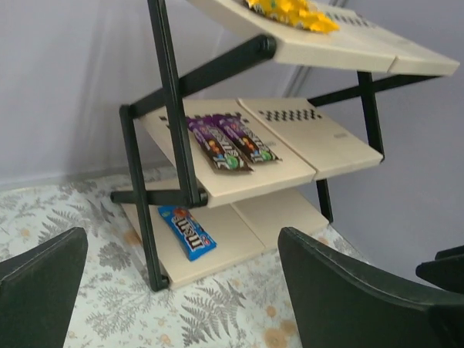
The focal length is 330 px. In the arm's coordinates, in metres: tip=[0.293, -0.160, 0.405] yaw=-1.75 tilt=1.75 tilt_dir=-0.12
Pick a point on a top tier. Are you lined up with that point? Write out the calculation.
Top tier: at (361, 48)
Going straight down, the gripper lands: below the picture
Gap right in the picture: about 0.207 m
Gap up in the picture: about 0.318 m
Picture right, in the arm's axes = (cos(yaw), sin(yaw)) = (cos(-1.75), sin(-1.75)) = (-0.178, -0.984)
Picture up, in the arm's axes = (-sin(yaw), cos(yaw)) = (0.984, -0.178)
Move = gap right * picture right + gap up * picture up = 0.207 * (-0.178, -0.984) + 0.318 * (0.984, -0.178) = (0.276, -0.260) m
New position = tip + move = (0.293, -0.160) + (0.276, -0.260) = (0.569, -0.420) m
Length of the move = sqrt(0.276^2 + (-0.260)^2) = 0.379 m
Lined up (within 0.02 m)? 0.379 >= 0.02, so no
